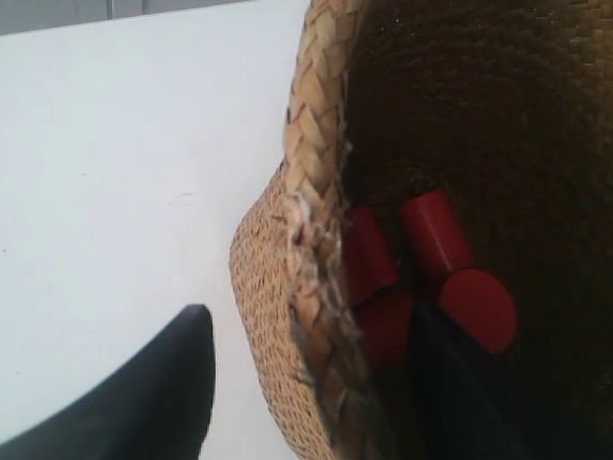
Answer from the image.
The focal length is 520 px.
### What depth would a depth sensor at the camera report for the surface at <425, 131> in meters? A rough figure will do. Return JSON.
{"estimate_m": 0.31}

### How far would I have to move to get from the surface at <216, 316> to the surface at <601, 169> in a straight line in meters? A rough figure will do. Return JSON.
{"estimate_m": 0.24}

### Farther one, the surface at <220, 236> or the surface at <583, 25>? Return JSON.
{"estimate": "surface at <220, 236>"}

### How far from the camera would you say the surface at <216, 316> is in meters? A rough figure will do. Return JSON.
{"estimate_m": 0.34}

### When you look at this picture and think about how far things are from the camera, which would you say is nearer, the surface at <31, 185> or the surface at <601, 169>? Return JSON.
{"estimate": "surface at <601, 169>"}

